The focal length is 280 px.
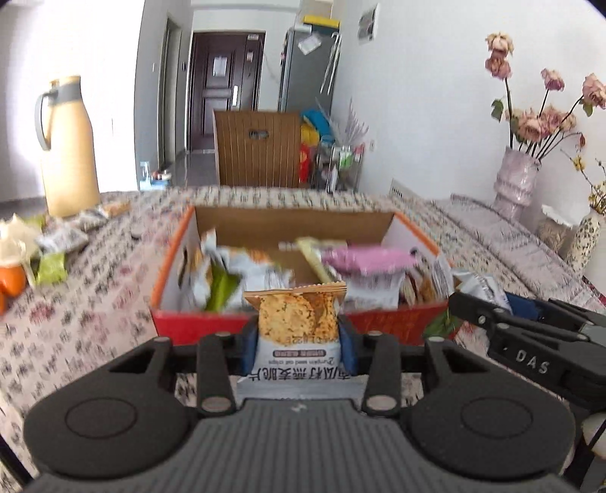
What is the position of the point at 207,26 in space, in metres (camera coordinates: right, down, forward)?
(-1.459, -3.566, 3.241)

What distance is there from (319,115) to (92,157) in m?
2.383

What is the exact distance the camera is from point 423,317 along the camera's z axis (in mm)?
254

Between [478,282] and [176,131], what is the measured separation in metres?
4.310

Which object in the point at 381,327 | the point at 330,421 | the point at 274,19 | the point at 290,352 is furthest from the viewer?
the point at 274,19

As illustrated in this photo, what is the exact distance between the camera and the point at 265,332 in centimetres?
12.3

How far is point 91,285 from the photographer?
0.305 meters

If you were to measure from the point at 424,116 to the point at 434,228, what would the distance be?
0.991 metres

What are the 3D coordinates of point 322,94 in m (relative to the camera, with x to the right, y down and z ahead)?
(0.245, -1.704, 2.731)

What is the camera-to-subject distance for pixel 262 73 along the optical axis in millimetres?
3915

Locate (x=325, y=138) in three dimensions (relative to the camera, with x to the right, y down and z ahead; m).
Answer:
(0.239, -1.062, 2.495)

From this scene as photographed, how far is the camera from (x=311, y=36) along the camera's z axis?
2343mm

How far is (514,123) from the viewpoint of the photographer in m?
0.527

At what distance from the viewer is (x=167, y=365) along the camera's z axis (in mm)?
79

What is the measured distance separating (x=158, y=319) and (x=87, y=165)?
1.612 feet

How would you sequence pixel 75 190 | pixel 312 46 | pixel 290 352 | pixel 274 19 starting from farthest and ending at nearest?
pixel 274 19
pixel 312 46
pixel 75 190
pixel 290 352

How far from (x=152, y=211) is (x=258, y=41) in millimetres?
4526

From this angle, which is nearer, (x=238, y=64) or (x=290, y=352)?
(x=290, y=352)

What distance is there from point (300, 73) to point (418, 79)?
1.753 metres

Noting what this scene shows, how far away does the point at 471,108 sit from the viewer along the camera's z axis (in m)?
0.915

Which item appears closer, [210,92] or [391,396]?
[391,396]

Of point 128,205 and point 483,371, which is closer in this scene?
point 483,371

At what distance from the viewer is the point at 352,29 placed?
2.071 m
